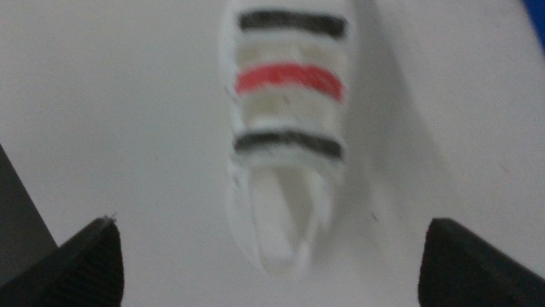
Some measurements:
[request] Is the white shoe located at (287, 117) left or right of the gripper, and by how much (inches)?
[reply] 0.4 inches to the right
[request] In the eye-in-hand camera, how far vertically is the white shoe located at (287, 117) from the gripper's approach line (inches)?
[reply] 0.3 inches up
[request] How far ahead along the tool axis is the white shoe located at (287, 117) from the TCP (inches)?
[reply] 3.4 inches
